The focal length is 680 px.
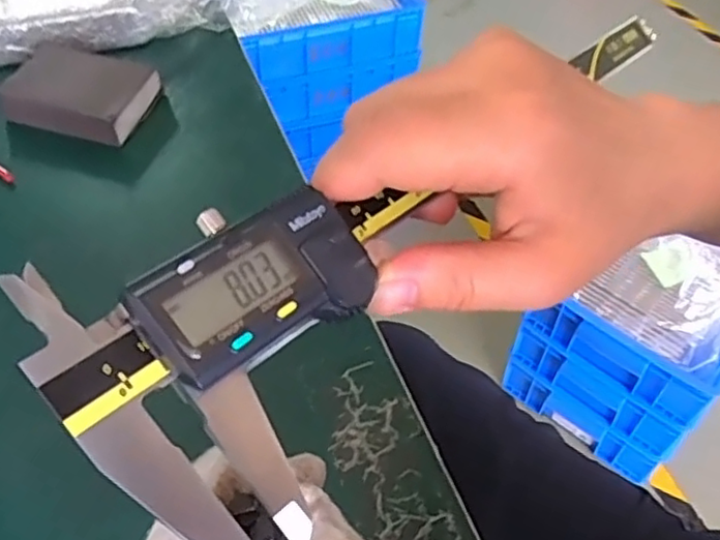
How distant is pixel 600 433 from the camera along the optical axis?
1.071m

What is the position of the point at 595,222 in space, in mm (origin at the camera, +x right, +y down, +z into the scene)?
(67, -13, 192)

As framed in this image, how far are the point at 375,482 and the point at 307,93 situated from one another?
1.036m

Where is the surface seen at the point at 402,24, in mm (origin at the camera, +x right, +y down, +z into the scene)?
(81, -454, 1279)

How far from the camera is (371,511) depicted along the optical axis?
335mm

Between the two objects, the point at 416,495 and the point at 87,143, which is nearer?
the point at 416,495

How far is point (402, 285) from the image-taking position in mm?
182

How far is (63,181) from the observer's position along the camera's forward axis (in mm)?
479

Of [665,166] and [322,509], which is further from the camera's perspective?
[665,166]

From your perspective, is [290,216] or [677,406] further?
[677,406]

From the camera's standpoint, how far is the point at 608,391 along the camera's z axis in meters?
1.000

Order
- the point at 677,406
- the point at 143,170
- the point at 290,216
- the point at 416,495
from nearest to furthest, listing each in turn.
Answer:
1. the point at 290,216
2. the point at 416,495
3. the point at 143,170
4. the point at 677,406

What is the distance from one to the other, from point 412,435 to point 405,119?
0.223m

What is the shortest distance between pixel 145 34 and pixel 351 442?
0.394 metres

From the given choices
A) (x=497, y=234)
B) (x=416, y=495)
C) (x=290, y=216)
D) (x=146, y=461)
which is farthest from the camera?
(x=416, y=495)

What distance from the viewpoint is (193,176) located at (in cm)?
48.2

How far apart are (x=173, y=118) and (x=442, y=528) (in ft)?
1.194

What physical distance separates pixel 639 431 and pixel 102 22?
2.920ft

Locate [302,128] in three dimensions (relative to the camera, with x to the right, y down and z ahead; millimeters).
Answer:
(-109, -268, 1317)

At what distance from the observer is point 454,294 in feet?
0.608

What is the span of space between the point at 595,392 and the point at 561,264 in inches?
35.56

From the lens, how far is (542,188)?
18.0cm

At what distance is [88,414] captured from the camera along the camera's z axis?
143mm
